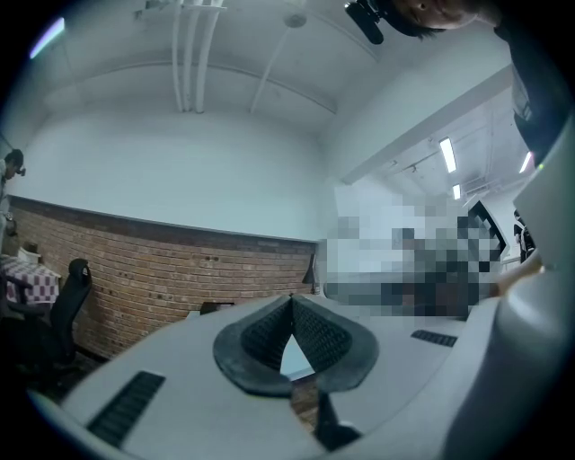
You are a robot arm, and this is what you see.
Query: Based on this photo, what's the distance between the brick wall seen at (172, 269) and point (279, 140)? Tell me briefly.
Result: Between the brick wall seen at (172, 269) and point (279, 140), the distance is 1.77 meters.
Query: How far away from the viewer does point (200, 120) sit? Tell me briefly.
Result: Looking through the camera, point (200, 120) is about 1.13 meters away.
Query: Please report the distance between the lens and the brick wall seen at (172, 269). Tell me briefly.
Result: The brick wall seen at (172, 269) is at a depth of 0.87 meters.
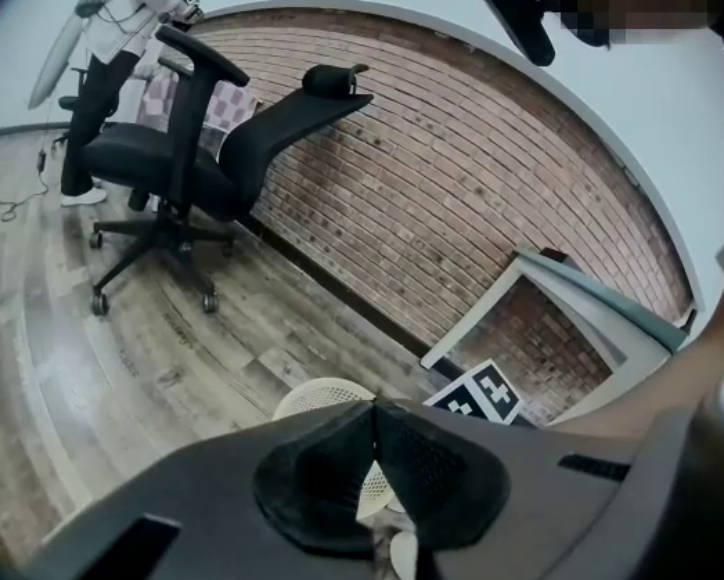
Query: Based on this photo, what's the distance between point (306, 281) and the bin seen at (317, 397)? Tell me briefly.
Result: Between point (306, 281) and the bin seen at (317, 397), the distance is 0.80 meters.
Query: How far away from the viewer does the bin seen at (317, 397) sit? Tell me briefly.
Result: Looking through the camera, the bin seen at (317, 397) is about 0.42 meters away.
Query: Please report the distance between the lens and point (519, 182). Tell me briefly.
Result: Point (519, 182) is at a depth of 0.70 meters.
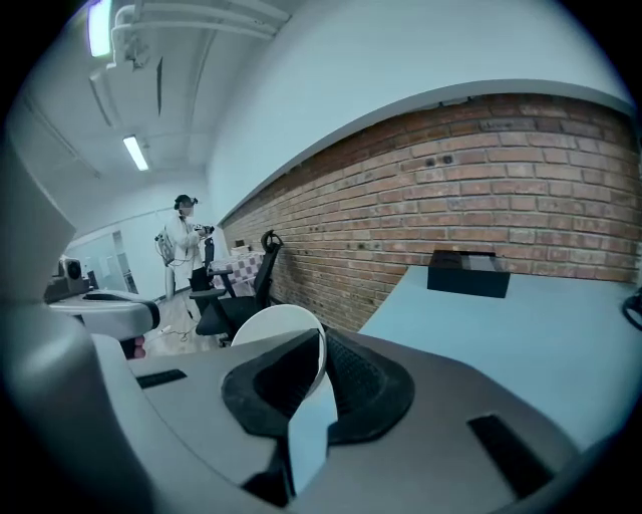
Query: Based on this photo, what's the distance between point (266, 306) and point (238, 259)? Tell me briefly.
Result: Between point (266, 306) and point (238, 259), the distance is 0.84 meters.
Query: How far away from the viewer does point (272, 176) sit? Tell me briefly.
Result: Looking through the camera, point (272, 176) is about 1.07 meters away.
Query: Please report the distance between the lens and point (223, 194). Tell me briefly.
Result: Point (223, 194) is at a depth of 2.17 meters.
